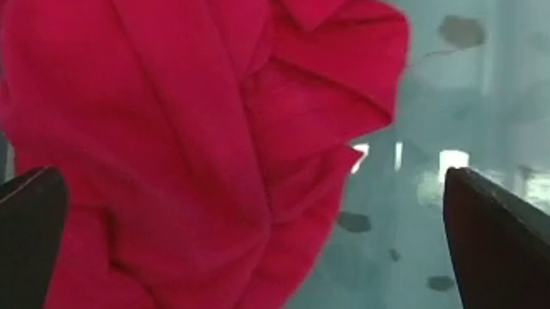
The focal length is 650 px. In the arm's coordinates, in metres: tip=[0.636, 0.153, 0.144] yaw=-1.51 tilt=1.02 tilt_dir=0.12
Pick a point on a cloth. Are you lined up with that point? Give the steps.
Cloth: pixel (234, 34)
Going straight down, the gripper lands at: (283, 185)
Offset right in the picture: about -0.016 m
Offset up in the picture: about 0.052 m
Picture right, in the arm's axes = (cos(yaw), sin(yaw)) = (cos(-1.51), sin(-1.51)) = (0.061, -0.998)
Picture up, in the arm's axes = (-sin(yaw), cos(yaw)) = (0.998, 0.061)
Move = offset right * picture right + offset up * picture up = -0.016 * (0.061, -0.998) + 0.052 * (0.998, 0.061) = (0.051, 0.019) m
Goal = tip + move = (0.636, 0.153) + (0.051, 0.019) = (0.687, 0.172) m
Length of the move = sqrt(0.051^2 + 0.019^2) = 0.054 m
Lined up (within 0.02 m)? 0.054 >= 0.02, so no
